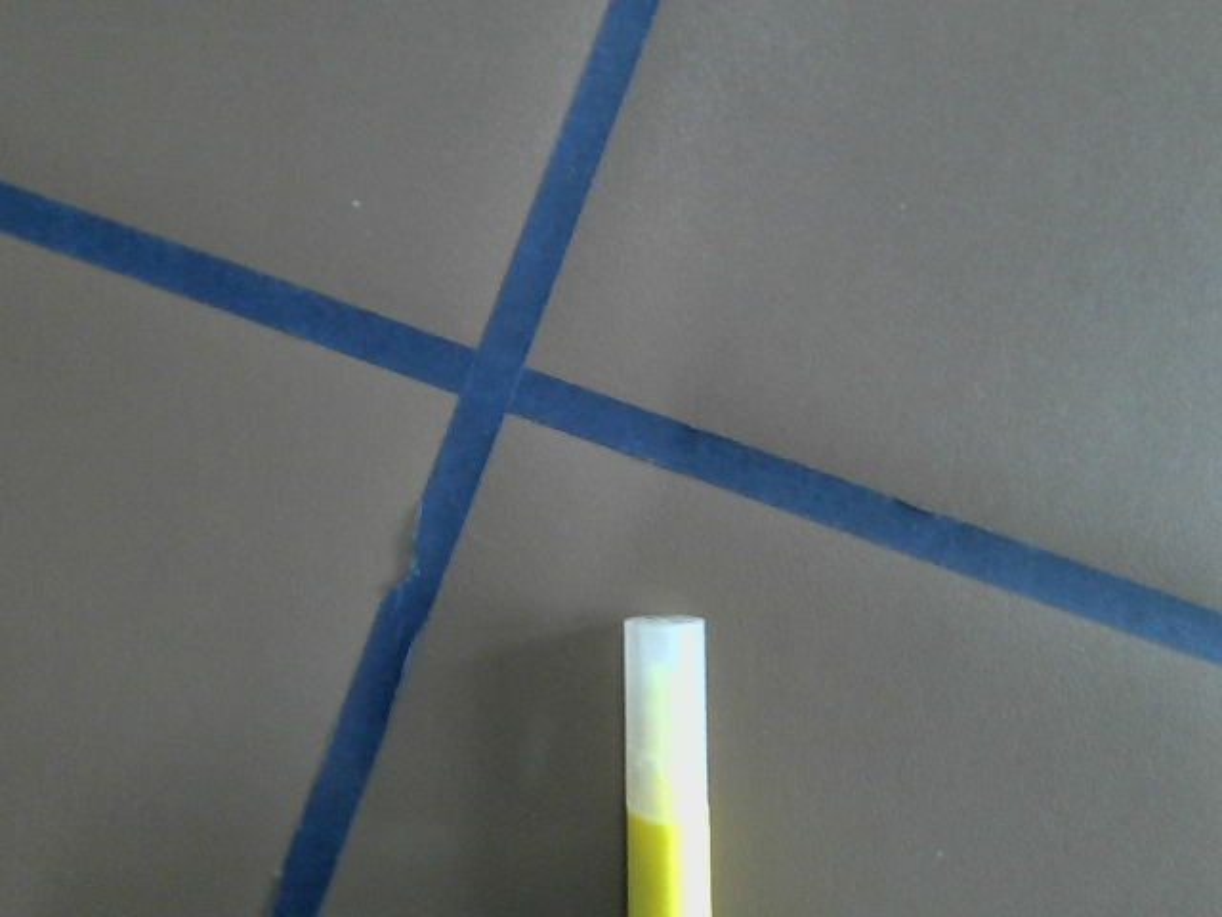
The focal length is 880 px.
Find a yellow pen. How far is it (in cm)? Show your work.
Pixel: (663, 648)
Edge pixels: (626, 768), (705, 766)
Span in pixels = sqrt((705 - 626)^2 + (768 - 766)^2) = 79 px
Real span ≈ 1.5 cm
Distance from the camera = focal length * real span / span in pixels = 880 * 1.5 / 79 = 16.7 cm
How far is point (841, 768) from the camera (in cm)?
17.6
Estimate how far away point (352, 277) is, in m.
0.183
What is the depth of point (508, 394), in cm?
18.1
